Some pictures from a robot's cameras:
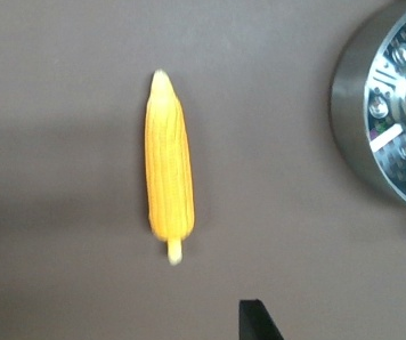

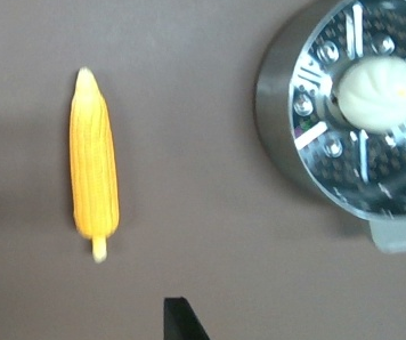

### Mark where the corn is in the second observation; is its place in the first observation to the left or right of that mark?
Right

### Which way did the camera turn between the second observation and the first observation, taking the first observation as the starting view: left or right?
Right

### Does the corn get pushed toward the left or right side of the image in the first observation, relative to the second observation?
Right

